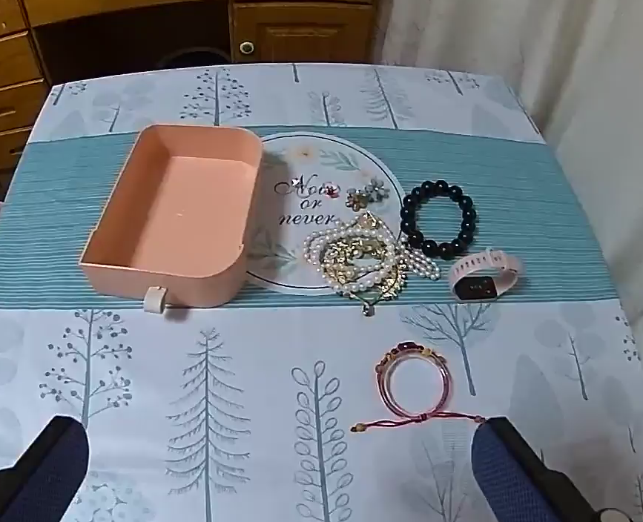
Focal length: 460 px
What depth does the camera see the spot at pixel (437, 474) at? 12.4 inches
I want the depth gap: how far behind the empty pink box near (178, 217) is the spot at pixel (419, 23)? 15.1 inches
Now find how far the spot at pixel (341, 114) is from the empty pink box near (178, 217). 9.3 inches
